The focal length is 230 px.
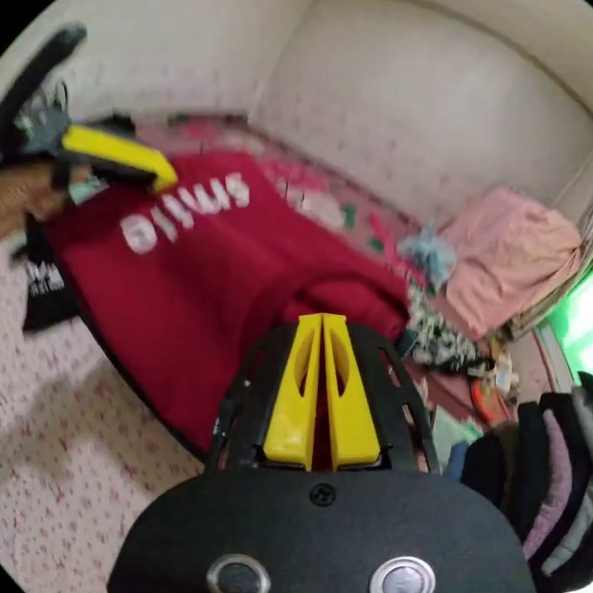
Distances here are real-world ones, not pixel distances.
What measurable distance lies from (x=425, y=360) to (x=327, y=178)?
56.19 inches

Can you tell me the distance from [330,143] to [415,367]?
1.924 m

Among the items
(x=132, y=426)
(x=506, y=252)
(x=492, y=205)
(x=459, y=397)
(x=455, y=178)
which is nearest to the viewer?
(x=132, y=426)

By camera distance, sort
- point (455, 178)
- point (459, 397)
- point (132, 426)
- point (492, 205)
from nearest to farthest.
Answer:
1. point (132, 426)
2. point (459, 397)
3. point (492, 205)
4. point (455, 178)

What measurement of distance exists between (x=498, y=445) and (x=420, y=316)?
580mm

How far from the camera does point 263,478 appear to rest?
4.5 cm

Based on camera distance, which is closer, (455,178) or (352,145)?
(455,178)

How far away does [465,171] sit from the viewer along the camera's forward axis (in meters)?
1.318

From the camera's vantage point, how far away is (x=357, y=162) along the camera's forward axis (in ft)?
5.672

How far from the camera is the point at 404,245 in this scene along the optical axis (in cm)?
115.6

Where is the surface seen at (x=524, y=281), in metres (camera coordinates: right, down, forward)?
(1.167, -0.112, 0.822)

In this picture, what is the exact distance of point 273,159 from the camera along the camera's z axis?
4.762 feet

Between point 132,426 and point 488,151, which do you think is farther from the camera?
point 488,151

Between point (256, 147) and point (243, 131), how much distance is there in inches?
17.51

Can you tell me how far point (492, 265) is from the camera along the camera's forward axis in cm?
92.2

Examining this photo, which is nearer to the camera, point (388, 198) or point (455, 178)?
point (455, 178)

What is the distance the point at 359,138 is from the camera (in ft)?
5.331

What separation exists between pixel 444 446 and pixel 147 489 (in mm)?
529

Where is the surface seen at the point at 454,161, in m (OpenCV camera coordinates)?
(1.158, -1.061, 1.333)

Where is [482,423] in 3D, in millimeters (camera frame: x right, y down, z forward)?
(623, 420, 536)

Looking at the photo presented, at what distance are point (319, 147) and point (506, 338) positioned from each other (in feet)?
6.641

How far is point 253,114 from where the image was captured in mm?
1938

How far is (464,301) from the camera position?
3.307 ft
